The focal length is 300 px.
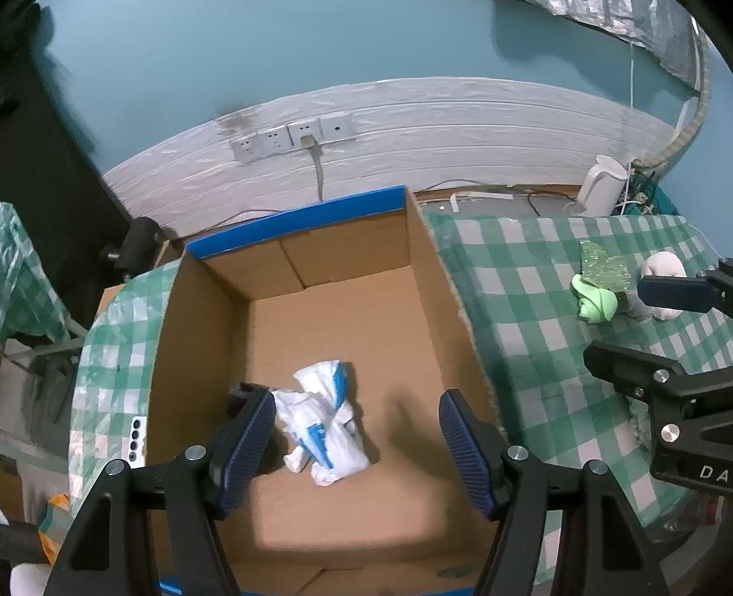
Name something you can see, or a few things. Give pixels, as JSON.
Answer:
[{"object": "cardboard box", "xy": [421, 298]}]

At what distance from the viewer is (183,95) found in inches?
21.02

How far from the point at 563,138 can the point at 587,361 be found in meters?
0.962

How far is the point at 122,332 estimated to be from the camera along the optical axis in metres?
0.338

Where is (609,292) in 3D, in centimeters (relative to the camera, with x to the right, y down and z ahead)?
(26.6, -1.1, 24.8)

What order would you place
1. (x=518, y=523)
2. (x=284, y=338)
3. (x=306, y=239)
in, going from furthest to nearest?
1. (x=284, y=338)
2. (x=306, y=239)
3. (x=518, y=523)

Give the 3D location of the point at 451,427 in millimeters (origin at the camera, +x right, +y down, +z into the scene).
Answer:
(31, 45, 96)

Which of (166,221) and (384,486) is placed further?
(166,221)

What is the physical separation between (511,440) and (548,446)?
40 mm

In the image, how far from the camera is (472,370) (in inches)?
6.53

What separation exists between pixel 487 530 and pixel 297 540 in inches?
6.27

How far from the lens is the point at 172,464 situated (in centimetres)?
5.9

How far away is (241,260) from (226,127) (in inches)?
23.93

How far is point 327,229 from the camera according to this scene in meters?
0.273

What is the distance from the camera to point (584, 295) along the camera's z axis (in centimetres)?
26.8

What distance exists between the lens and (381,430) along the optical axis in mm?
244

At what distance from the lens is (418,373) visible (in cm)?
26.9

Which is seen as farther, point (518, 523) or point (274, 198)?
point (274, 198)
